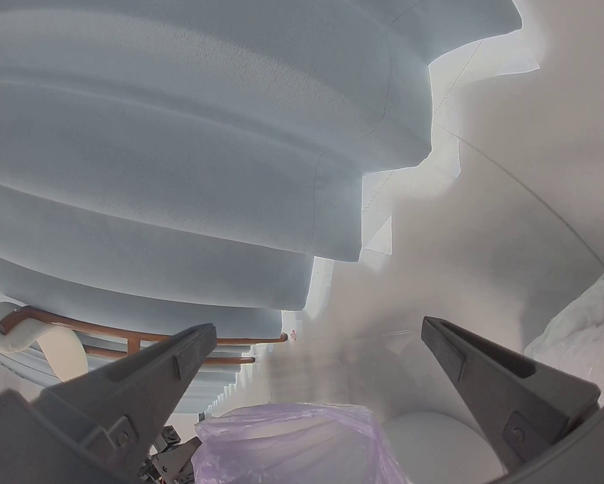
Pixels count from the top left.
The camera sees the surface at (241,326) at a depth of 54 cm.
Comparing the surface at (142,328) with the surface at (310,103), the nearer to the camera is the surface at (310,103).
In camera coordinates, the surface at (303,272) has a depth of 46 cm.
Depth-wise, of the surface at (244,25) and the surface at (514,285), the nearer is the surface at (244,25).
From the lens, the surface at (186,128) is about 22 cm away.
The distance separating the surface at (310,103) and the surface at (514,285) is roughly 26 cm.
